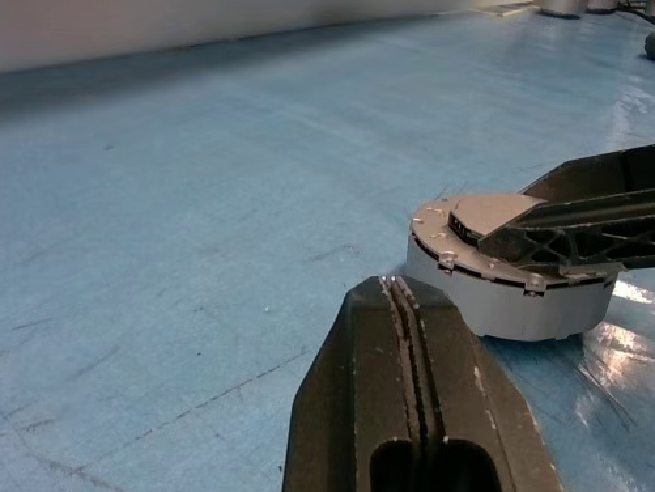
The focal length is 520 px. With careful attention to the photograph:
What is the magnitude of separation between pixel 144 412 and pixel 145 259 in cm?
9.7

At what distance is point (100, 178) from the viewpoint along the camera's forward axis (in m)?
0.330

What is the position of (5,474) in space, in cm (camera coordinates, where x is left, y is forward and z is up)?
(10.2, 16.4, -7.2)

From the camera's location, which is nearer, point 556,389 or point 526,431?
point 526,431

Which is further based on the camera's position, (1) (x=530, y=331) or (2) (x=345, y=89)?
(2) (x=345, y=89)

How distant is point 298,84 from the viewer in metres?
0.501

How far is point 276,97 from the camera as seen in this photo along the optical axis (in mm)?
467

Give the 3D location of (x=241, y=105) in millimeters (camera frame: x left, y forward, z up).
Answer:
(75, 449, 122)

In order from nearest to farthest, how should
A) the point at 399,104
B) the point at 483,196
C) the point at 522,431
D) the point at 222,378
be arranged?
the point at 522,431
the point at 222,378
the point at 483,196
the point at 399,104

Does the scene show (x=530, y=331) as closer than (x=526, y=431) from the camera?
No

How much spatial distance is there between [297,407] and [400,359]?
0.053 ft

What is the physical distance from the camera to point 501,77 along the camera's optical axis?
0.562 metres

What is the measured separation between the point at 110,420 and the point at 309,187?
0.193 metres

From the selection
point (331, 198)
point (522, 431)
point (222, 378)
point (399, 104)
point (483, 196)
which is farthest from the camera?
point (399, 104)

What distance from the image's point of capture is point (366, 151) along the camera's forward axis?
15.18 inches

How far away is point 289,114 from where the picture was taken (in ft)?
1.433

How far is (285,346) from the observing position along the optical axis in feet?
0.707

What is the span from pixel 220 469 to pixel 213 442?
1.1 centimetres

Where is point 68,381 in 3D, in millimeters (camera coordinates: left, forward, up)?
(98, 196, -51)

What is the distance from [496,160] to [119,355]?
294 mm

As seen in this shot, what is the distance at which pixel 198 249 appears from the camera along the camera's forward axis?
0.271 meters

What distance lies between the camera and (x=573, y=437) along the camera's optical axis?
0.605ft
